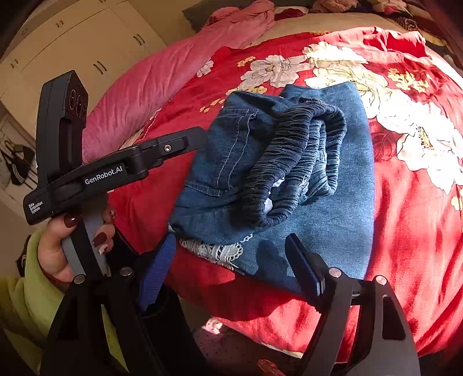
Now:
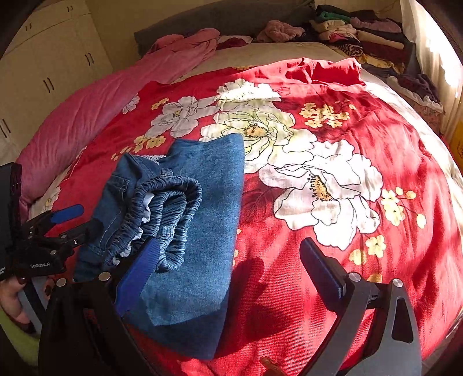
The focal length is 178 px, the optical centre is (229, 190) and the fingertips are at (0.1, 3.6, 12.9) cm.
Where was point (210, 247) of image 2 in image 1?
[356, 178]
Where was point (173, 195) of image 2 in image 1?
[321, 123]
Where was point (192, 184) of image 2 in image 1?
[339, 114]
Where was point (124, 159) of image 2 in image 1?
[237, 97]
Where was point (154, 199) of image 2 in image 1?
[310, 126]
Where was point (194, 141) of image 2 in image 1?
[306, 87]
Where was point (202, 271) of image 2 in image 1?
[351, 201]
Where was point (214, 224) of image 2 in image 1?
[355, 157]
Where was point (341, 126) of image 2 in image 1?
[425, 92]
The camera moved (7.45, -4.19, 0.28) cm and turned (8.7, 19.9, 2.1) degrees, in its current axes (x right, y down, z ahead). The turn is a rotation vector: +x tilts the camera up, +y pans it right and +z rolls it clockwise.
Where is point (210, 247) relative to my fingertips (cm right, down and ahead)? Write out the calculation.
In image 1: (356, 178)
Lens distortion: too large to triangulate
Depth by eye ≈ 14.7 cm
Right of the camera ≈ -1.6 cm
Down from the camera ≈ 4.9 cm
From the fingertips = (right, down, depth) - fingertips = (-1.6, 4.9, 14.7) - (0.1, 3.6, 12.9) = (-1.7, 1.3, 1.8) cm
Is that point where the fingertips would close? maybe
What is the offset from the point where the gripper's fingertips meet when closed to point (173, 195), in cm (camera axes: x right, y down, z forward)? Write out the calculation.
In image 1: (321, 123)
Lens distortion: too large to triangulate
Depth by eye ≈ 15.0 cm
Right of the camera ≈ -4.9 cm
Down from the camera ≈ 0.4 cm
From the fingertips = (right, down, depth) - fingertips = (-4.9, 0.4, 15.0) - (0.1, 3.6, 12.9) = (-5.0, -3.2, 2.1) cm
Is that point where the fingertips would close? no
